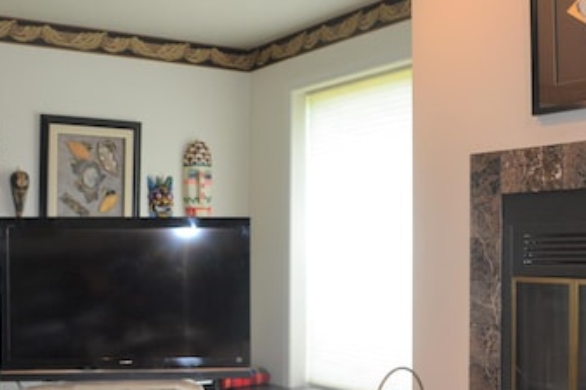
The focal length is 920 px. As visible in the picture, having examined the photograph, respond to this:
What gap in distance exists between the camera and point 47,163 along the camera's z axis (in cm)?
510

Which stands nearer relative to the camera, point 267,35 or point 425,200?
point 425,200

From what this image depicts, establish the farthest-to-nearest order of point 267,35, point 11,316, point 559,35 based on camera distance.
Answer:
point 267,35
point 11,316
point 559,35

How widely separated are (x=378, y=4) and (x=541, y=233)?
194cm

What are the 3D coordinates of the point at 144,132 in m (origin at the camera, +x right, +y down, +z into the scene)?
(-0.87, -0.36, 5.42)

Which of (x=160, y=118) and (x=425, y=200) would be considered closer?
(x=425, y=200)

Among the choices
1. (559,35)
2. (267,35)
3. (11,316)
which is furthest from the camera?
(267,35)

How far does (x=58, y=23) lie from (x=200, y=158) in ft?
3.58

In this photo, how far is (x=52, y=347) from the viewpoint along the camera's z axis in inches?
179

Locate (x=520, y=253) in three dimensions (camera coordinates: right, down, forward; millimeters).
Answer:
(778, 201, 3104)

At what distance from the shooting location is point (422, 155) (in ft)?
11.5

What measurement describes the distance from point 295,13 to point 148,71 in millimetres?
1069

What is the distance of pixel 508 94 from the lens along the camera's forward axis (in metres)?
3.18

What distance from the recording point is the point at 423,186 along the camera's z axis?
348cm

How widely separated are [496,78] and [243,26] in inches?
88.7

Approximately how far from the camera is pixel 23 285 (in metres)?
4.57

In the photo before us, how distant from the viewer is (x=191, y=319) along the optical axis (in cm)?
457

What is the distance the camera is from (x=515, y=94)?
3.15m

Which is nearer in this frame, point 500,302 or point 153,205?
point 500,302

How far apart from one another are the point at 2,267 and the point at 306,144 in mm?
1852

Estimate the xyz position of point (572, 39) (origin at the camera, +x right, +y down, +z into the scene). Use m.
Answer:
(0.89, -0.49, 2.92)

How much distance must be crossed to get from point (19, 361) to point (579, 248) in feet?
9.42

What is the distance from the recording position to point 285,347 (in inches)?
208
